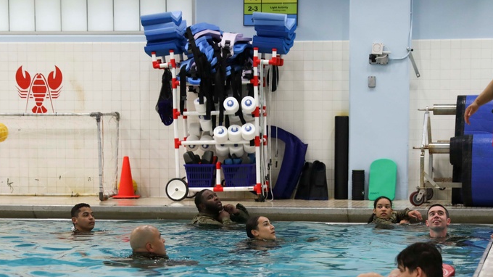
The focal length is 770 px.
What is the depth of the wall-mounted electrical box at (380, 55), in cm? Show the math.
Opposite edges: (379, 43), (379, 64)
Actual span ≈ 29.2 cm
Span in the image = 64 − 43 = 21 px
Distance from the camera = focal length × actual span / span in the image = 770 × 29.2 / 21 = 1070.7 cm
